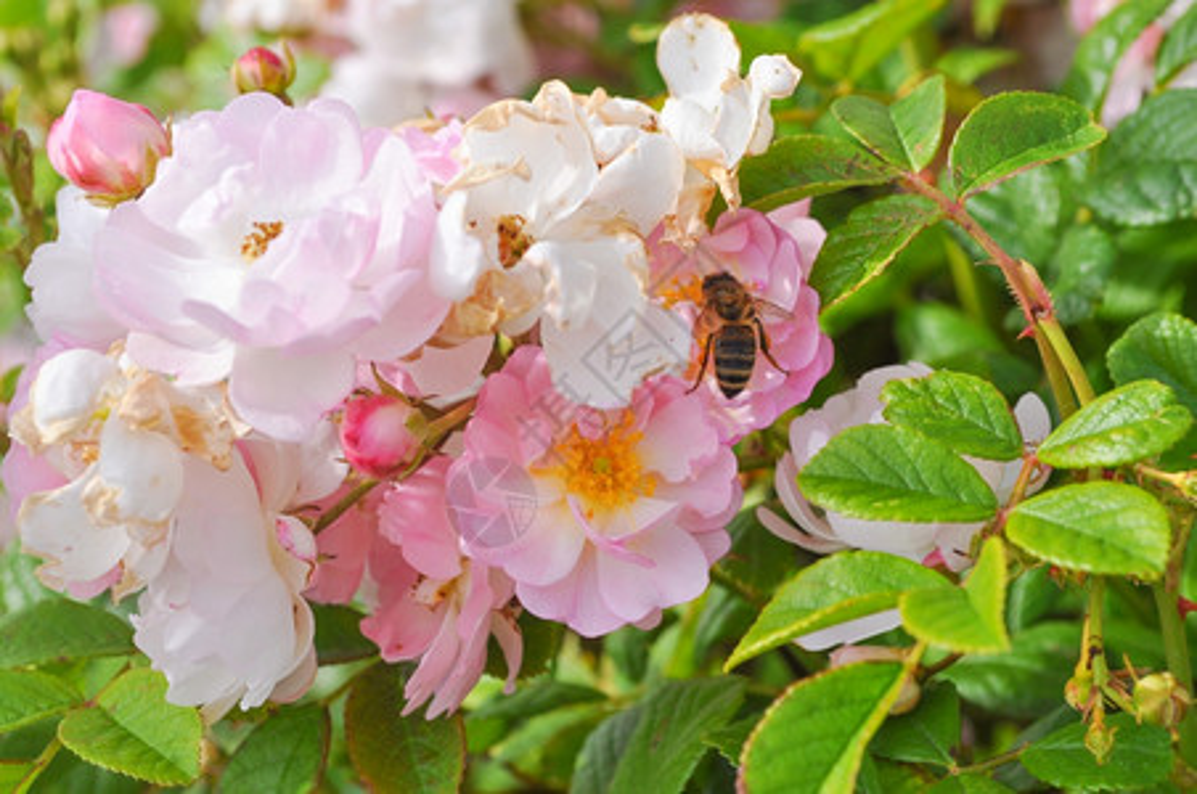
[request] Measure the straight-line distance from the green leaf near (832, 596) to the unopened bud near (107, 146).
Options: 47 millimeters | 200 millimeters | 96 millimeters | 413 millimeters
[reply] 96 millimeters
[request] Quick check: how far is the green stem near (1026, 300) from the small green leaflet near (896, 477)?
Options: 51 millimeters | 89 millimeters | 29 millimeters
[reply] 29 millimeters
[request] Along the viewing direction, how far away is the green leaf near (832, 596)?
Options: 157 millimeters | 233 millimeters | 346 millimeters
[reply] 233 millimeters
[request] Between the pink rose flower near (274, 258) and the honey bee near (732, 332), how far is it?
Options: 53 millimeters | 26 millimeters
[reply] 53 millimeters
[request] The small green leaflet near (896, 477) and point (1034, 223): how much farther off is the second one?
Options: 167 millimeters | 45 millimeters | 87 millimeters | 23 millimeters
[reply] 87 millimeters
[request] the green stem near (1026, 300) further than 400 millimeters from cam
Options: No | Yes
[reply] No
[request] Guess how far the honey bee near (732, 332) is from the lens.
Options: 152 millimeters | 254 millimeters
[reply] 254 millimeters
